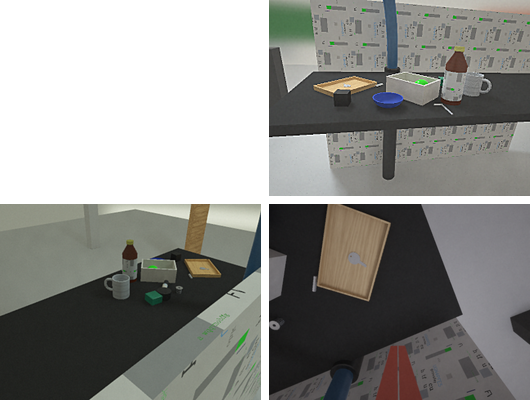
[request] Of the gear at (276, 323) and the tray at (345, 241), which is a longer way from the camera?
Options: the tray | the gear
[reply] the gear
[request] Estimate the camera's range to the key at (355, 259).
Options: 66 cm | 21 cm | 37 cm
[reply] 37 cm
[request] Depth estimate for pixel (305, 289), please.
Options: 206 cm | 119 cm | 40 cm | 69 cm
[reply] 40 cm
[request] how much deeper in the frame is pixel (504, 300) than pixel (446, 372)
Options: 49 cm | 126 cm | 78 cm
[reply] 78 cm
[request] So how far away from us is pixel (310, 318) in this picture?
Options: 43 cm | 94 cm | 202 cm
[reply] 43 cm
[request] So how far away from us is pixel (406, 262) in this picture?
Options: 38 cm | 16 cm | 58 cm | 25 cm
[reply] 38 cm
